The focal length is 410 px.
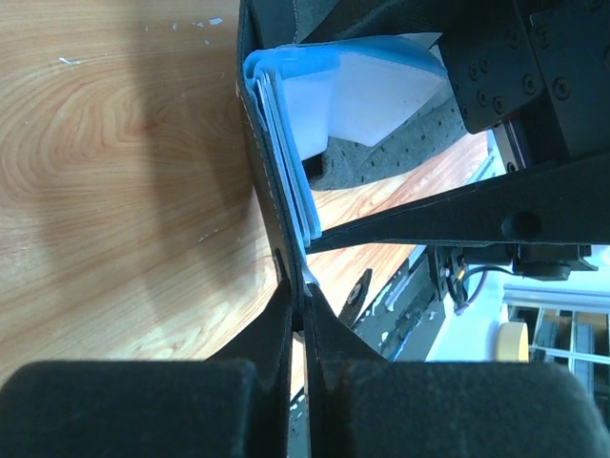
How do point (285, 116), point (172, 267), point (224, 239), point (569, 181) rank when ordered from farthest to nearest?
point (224, 239) > point (172, 267) > point (285, 116) > point (569, 181)

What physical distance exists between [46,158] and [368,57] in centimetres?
10.9

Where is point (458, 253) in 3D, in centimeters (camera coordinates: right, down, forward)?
(18.6, 2.9, 49.7)

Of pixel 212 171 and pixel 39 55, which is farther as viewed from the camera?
pixel 212 171

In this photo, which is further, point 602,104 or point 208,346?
point 208,346

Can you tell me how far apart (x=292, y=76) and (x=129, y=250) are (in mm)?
92

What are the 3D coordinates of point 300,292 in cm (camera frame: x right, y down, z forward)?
(-0.1, 1.8, 11.6)

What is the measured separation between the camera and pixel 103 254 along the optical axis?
0.497ft

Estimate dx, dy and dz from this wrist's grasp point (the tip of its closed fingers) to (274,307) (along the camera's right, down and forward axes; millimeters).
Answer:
(-7, 1, -36)

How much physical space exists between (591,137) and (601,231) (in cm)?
2.8

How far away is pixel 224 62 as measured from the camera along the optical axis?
0.201 metres

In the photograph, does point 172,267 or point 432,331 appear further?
point 432,331

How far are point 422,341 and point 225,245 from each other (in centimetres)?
29.6

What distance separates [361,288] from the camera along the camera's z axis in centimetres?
32.0

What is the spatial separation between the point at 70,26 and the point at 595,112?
16.3cm

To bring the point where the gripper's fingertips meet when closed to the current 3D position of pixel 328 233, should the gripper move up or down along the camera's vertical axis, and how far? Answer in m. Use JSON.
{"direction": "up", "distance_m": 0.019}

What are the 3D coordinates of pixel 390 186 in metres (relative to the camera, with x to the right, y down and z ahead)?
(0.075, -0.037, 0.366)

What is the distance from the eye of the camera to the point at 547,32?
0.105 m

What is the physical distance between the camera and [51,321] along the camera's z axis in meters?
0.137

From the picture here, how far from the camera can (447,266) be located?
18.71 inches

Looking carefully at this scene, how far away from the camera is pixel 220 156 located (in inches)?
7.87

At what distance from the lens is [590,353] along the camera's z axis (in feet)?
13.456

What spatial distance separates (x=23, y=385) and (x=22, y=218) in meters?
0.119

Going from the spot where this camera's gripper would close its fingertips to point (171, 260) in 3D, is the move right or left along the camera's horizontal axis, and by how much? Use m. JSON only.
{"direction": "left", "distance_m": 0.056}

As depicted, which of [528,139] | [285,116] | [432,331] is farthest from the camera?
[432,331]

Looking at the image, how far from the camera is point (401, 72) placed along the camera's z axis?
135mm

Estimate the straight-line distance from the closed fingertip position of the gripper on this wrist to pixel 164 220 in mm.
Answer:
67
